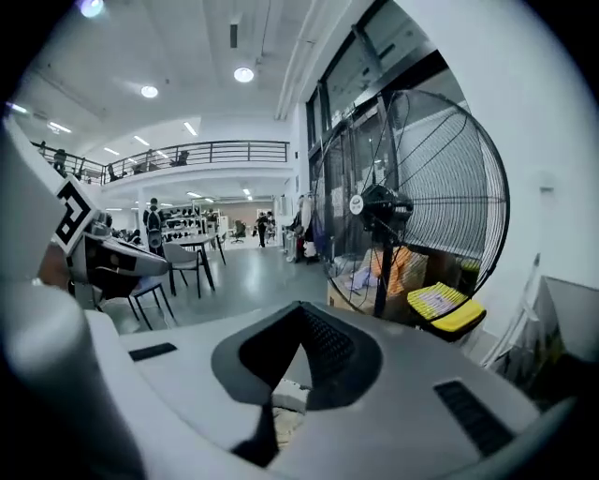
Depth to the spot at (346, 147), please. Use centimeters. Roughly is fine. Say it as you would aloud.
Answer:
two hundred thirteen centimetres
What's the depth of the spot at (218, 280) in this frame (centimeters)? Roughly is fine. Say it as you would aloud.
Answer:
two hundred twenty-five centimetres
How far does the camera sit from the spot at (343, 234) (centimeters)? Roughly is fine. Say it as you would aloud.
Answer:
two hundred forty-eight centimetres
